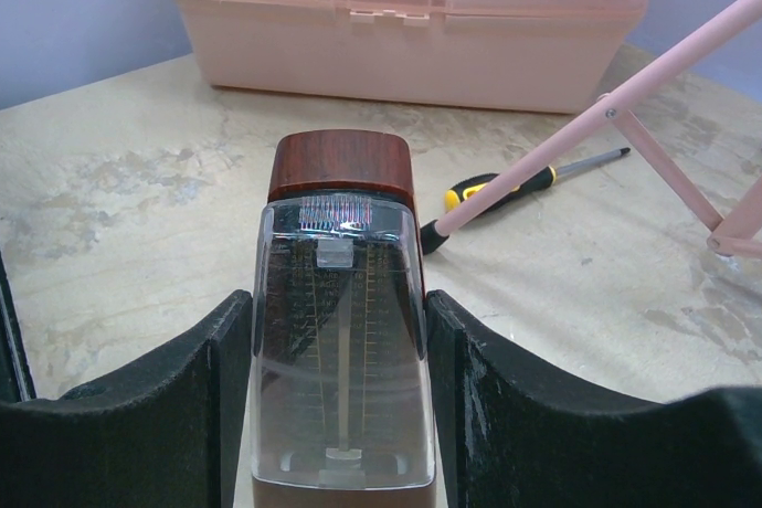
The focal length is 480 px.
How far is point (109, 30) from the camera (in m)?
0.55
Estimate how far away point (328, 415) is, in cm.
12.4
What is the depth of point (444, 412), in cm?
11.7
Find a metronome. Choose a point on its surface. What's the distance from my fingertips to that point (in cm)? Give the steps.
Where the fingertips would meet: pixel (340, 300), depth ~ 15.0 cm
Metronome: pixel (341, 413), depth ~ 12.4 cm
Ahead = object depth - fingertip depth = 12.4 - 15.0 = -2.6 cm
Right of the fingertips ~ 0.1 cm
Down from the fingertips ~ 2.7 cm
Distance = sqrt(ahead**2 + right**2 + down**2) = sqrt((-2.6)**2 + 0.1**2 + 2.7**2) = 3.7 cm
